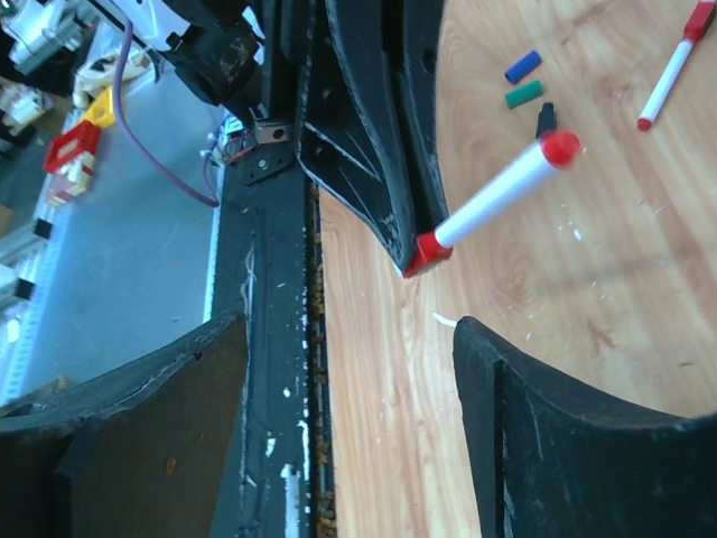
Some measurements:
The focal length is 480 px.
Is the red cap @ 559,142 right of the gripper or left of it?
right
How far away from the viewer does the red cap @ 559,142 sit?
12.2 cm
